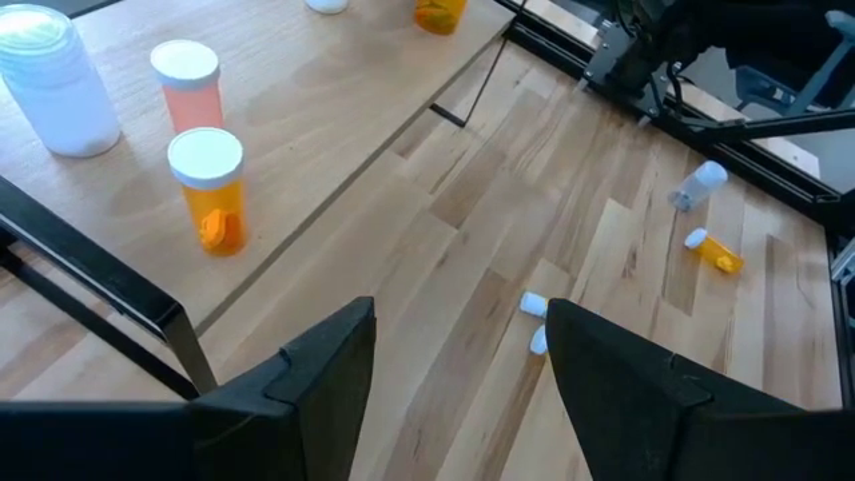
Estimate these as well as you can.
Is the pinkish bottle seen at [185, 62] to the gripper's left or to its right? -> left
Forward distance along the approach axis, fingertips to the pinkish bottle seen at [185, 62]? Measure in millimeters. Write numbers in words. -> one hundred four millimetres
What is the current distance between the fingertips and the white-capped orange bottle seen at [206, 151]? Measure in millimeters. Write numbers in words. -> one hundred twenty-two millimetres
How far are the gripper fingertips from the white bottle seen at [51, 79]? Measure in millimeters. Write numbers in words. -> two hundred one millimetres
